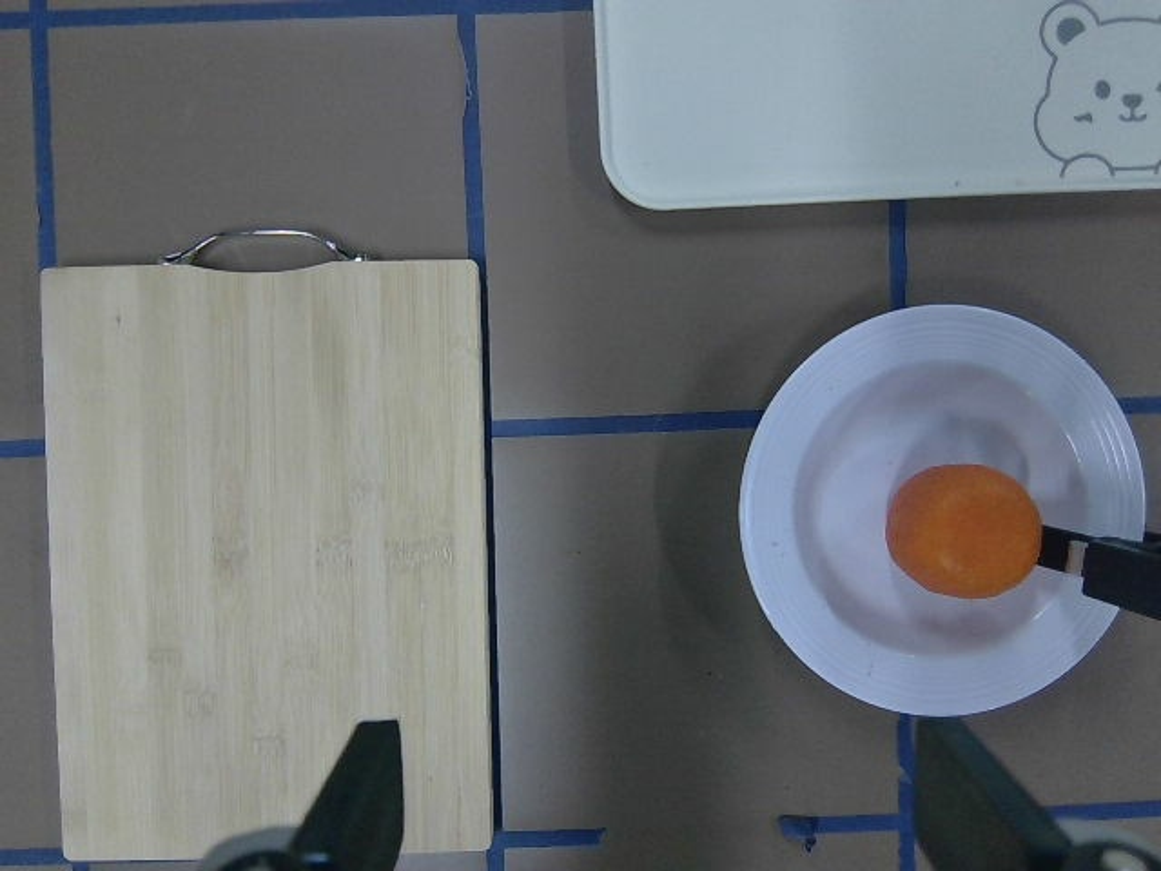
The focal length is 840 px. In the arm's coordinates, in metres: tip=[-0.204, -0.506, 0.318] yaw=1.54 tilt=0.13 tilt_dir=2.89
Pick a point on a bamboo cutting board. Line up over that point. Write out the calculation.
Bamboo cutting board: at (263, 436)
Spot straight below the gripper: (597, 546)
Offset right in the picture ≈ -0.185 m
Offset up in the picture ≈ 0.067 m
Picture right, in the arm's axes = (cos(yaw), sin(yaw)) = (cos(1.54), sin(1.54)) = (0.031, 1.000)
Picture up, in the arm's axes = (-sin(yaw), cos(yaw)) = (-1.000, 0.031)
Move = offset right × picture right + offset up × picture up = -0.185 × (0.031, 1.000) + 0.067 × (-1.000, 0.031) = (-0.073, -0.183) m
Goal = tip + move = (-0.204, -0.506) + (-0.073, -0.183) = (-0.277, -0.689) m
Length of the move = √((-0.073)² + (-0.183)²) = 0.197 m
Lined up before the move (within 0.02 m)? 0.197 ≥ 0.02, so no
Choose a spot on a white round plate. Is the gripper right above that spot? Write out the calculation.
White round plate: at (929, 385)
Spot straight below the gripper: (597, 546)
Offset right in the picture ≈ 0.186 m
Offset up in the picture ≈ 0.088 m
Picture right, in the arm's axes = (cos(yaw), sin(yaw)) = (cos(1.54), sin(1.54)) = (0.031, 1.000)
Picture up, in the arm's axes = (-sin(yaw), cos(yaw)) = (-1.000, 0.031)
Move = offset right × picture right + offset up × picture up = 0.186 × (0.031, 1.000) + 0.088 × (-1.000, 0.031) = (-0.082, 0.189) m
Goal = tip + move = (-0.204, -0.506) + (-0.082, 0.189) = (-0.286, -0.317) m
Length of the move = √((-0.082)² + 0.189²) = 0.206 m
Lined up (within 0.02 m)? 0.206 ≥ 0.02, so no
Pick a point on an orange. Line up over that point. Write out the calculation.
Orange: at (965, 527)
Spot straight below the gripper: (597, 546)
Offset right in the picture ≈ 0.182 m
Offset up in the picture ≈ 0.014 m
Picture right, in the arm's axes = (cos(yaw), sin(yaw)) = (cos(1.54), sin(1.54)) = (0.031, 1.000)
Picture up, in the arm's axes = (-sin(yaw), cos(yaw)) = (-1.000, 0.031)
Move = offset right × picture right + offset up × picture up = 0.182 × (0.031, 1.000) + 0.014 × (-1.000, 0.031) = (-0.008, 0.182) m
Goal = tip + move = (-0.204, -0.506) + (-0.008, 0.182) = (-0.212, -0.324) m
Length of the move = √((-0.008)² + 0.182²) = 0.182 m
Lined up before the move (within 0.02 m)? 0.182 ≥ 0.02, so no
